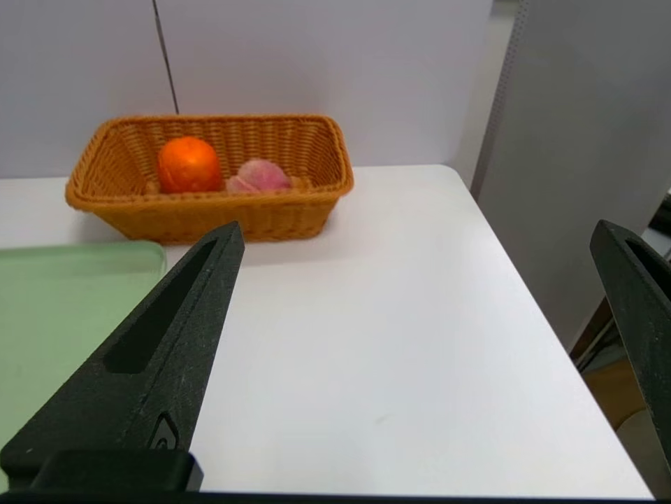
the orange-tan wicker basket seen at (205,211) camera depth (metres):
0.476
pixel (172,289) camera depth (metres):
0.094
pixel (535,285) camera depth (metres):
0.968
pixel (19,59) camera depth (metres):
0.542
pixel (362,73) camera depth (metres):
0.597
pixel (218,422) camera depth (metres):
0.381
